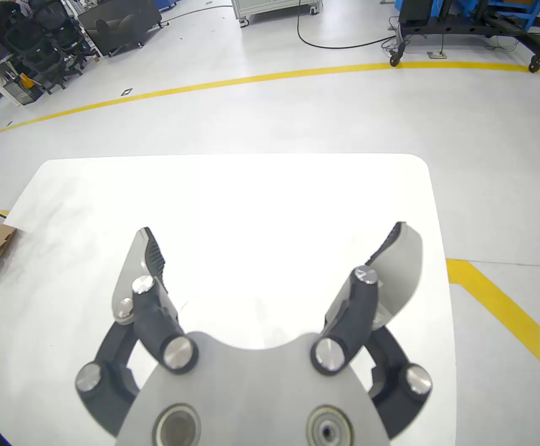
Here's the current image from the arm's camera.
Prompt: Which has more distance from the camera: pixel (x=202, y=33) or pixel (x=249, y=138)?
Response: pixel (x=202, y=33)

Prompt: Estimate the distance from the camera to pixel (x=230, y=212).
Response: about 0.36 m

Prompt: Depth-wise, which is further back, pixel (x=125, y=66) or pixel (x=402, y=24)?
Response: pixel (x=125, y=66)

Prompt: What's the range from the camera to pixel (x=132, y=63)?
Response: about 2.48 m

Prompt: What's the length of the vector from pixel (x=132, y=63) to pixel (x=268, y=26)?
Response: about 1.79 m

Prompt: Camera-to-pixel (x=268, y=26) range?
Response: about 2.19 m

Prompt: Measure pixel (x=402, y=24) to pixel (x=230, y=212), straight line.
Response: about 2.06 m

